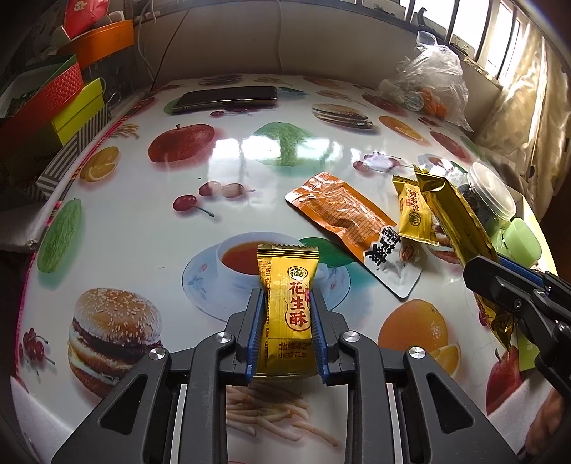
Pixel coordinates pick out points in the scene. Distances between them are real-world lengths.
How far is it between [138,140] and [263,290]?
0.260 meters

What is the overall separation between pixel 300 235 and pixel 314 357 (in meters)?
0.086

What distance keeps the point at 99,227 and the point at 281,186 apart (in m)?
0.172

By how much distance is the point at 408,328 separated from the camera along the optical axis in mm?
123

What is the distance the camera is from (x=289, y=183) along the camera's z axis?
7.30 inches

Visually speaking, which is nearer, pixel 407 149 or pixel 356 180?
pixel 356 180

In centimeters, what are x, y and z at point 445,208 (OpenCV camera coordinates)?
(9.3, -1.8, 10.1)

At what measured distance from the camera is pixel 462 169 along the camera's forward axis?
9.83 inches

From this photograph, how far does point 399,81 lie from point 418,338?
48.5cm

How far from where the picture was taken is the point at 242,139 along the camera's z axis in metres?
0.220

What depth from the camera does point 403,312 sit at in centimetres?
13.0

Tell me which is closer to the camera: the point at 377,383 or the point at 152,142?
the point at 377,383

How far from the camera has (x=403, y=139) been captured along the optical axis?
0.264 metres

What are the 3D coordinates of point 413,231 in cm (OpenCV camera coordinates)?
(10.3, -0.6, 15.3)

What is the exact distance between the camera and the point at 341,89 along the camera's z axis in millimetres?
359

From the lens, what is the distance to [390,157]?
0.228m

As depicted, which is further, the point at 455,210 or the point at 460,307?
the point at 460,307

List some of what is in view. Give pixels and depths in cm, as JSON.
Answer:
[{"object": "orange sachet", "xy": [342, 211], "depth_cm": 16.5}, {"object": "small yellow peanut candy packet", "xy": [287, 311], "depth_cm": 10.8}, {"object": "desk", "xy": [135, 221], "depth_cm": 15.3}]
